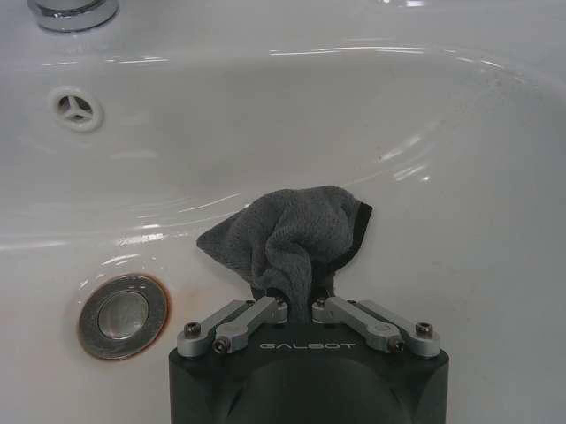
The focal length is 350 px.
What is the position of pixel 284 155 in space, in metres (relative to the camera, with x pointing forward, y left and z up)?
(0.238, -0.005, 0.040)

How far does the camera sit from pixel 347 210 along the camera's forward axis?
218 mm

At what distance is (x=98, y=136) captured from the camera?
0.705 ft

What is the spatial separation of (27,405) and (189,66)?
0.749 ft

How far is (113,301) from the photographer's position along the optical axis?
24.2 centimetres

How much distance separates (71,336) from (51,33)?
0.192 metres

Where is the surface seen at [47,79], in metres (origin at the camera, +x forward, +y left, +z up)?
(0.192, 0.129, 0.075)

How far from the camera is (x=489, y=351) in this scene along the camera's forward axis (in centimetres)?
20.3

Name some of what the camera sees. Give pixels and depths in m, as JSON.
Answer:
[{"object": "towel", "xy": [287, 234], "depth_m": 0.186}, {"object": "drain", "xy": [123, 314], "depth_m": 0.237}]

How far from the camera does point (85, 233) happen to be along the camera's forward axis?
255 millimetres

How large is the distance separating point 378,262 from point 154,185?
16.5cm

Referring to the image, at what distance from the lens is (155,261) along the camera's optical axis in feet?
0.831

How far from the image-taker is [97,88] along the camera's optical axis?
0.197 meters

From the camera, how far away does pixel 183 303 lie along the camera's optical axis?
24.1cm

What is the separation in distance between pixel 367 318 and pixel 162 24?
20.3 cm
